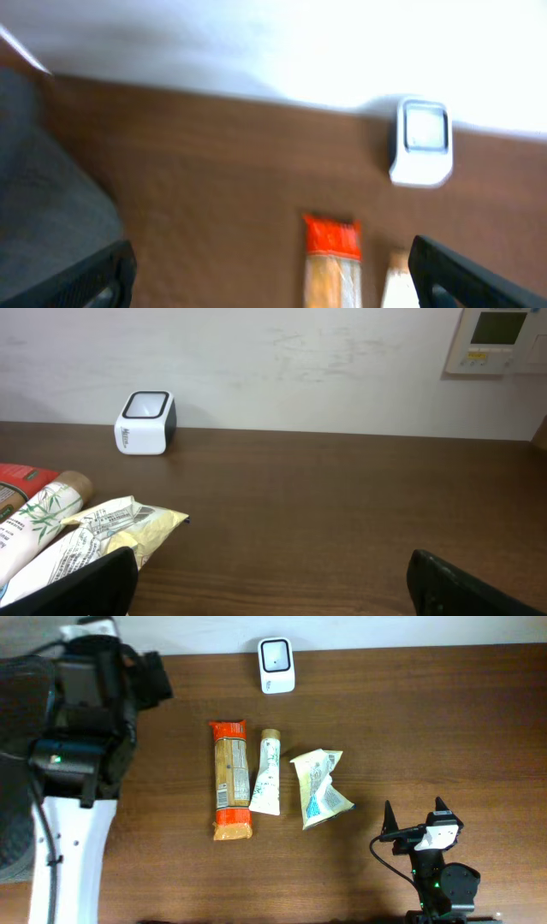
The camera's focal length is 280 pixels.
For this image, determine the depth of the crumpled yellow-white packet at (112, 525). approximately 10.5 inches
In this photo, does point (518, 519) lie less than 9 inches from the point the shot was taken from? no
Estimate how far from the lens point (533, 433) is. approximately 22.7 inches
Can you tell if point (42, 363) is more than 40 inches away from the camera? no
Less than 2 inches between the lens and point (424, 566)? no
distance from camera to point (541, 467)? approximately 20.3 inches
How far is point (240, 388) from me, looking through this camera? approximately 22.6 inches
